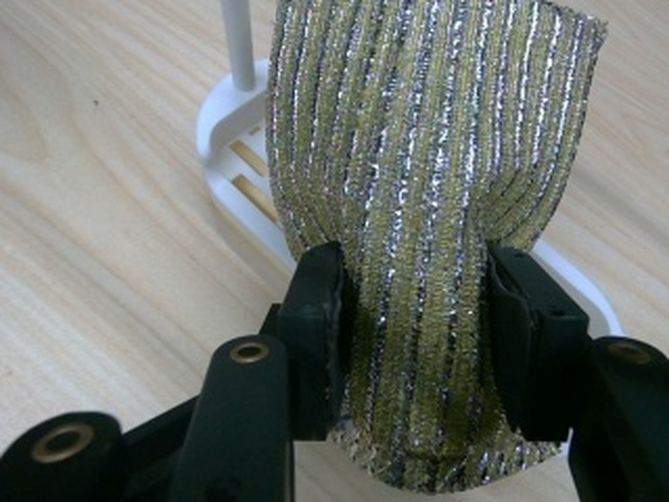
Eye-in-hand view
(1) Find the depth of the striped sponge at (431, 157). Roughly is fine.
Solution: around 88 millimetres
(2) Find the distance between point (168, 218) and the camera. Roughly is fine.
Solution: around 170 millimetres
(3) Where along the depth axis is point (442, 329), counting from the camera? Roughly is fine.
Solution: around 84 millimetres
(4) Find the depth of point (460, 74). Roughly is fine.
Solution: around 89 millimetres
(5) How much further from the lens than point (316, 392) is point (640, 111)? Roughly is fine.
Solution: around 131 millimetres
